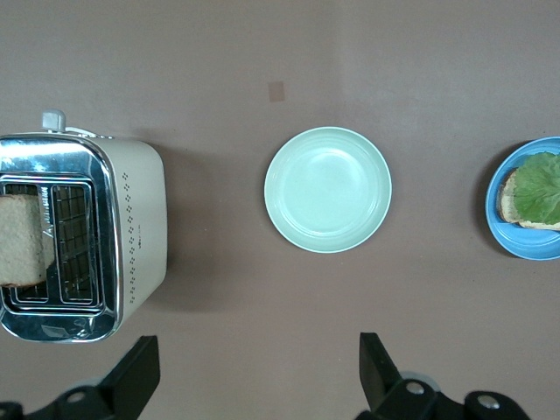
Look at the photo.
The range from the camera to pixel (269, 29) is 0.509 m.
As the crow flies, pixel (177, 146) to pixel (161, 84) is 0.097 m.
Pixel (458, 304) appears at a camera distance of 0.588 m.
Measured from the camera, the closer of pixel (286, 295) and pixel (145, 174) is pixel (145, 174).
